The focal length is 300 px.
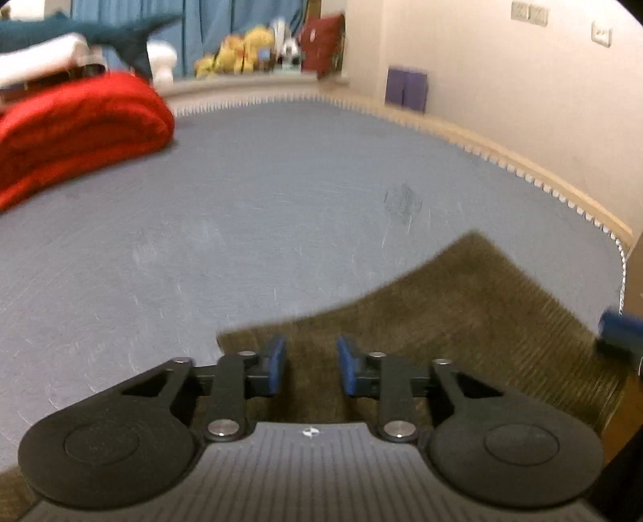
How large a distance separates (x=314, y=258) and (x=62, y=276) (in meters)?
0.401

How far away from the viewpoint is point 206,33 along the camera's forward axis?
4.472 ft

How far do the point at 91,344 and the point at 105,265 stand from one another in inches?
5.87

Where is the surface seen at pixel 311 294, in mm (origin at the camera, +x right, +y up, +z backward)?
(-4, -29, -353)

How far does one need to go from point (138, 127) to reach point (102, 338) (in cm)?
58.7

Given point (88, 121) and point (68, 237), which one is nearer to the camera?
point (68, 237)

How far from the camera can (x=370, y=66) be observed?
1429mm

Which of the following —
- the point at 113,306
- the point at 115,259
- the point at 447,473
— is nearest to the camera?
the point at 447,473

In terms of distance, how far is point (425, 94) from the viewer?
1270 millimetres

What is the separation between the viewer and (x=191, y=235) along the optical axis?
0.438 metres

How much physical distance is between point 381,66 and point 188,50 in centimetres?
119.2

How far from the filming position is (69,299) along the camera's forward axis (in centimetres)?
31.8

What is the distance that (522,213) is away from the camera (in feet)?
1.890

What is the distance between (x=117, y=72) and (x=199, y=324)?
83.4 cm

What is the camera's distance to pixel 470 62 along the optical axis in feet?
3.493

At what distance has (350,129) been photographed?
94.1cm

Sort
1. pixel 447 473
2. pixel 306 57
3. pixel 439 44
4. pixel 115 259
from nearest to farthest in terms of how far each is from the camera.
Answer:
pixel 447 473 → pixel 115 259 → pixel 439 44 → pixel 306 57

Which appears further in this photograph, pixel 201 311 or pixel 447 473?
pixel 201 311

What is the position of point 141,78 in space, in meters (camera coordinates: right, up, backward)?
(-0.503, 0.557, -0.631)

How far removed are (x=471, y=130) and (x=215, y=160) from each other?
1.252 metres

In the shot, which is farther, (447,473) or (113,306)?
(113,306)

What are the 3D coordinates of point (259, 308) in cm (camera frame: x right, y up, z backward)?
(-6.3, -4.3, -33.5)

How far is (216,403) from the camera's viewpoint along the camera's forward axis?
0.070 metres
